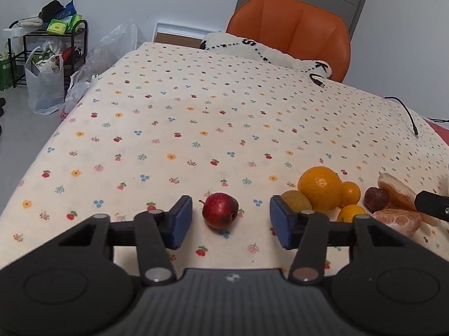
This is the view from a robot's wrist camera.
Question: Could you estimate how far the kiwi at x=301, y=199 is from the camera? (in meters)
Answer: 0.172 m

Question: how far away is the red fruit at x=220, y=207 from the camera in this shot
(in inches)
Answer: 6.1 in

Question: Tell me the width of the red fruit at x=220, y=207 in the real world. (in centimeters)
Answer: 2.2 cm

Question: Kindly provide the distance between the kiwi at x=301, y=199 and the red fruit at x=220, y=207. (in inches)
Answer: 2.3 in

